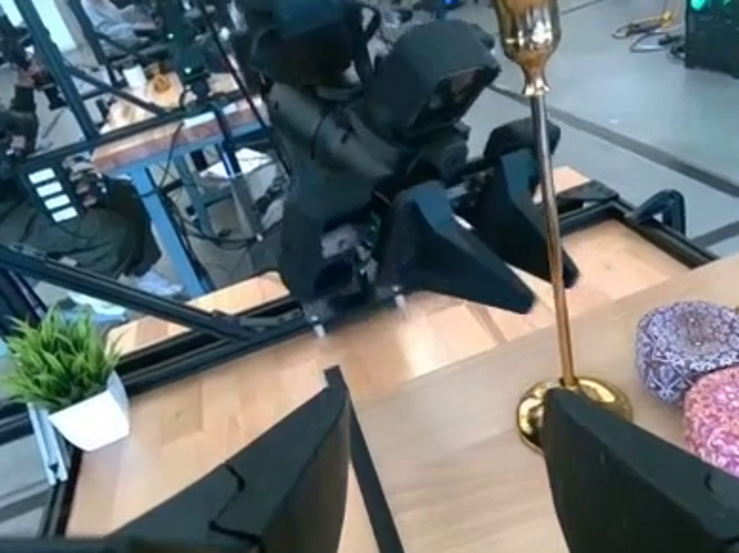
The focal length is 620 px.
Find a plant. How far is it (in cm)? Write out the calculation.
Pixel: (63, 358)
Endpoints: (52, 410), (69, 317)
Apparent size = sqrt((69 - 52)^2 + (410 - 317)^2) = 95 px
Real size ≈ 9.8 cm
Depth = focal length * real size / apparent size = 620 * 9.8 / 95 = 64.0 cm
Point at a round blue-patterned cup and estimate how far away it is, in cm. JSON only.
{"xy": [694, 334], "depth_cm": 34.4}
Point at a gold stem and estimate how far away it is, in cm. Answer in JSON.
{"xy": [539, 95], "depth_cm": 26.0}
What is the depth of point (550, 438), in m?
0.102
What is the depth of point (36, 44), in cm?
176.7
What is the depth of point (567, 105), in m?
3.522
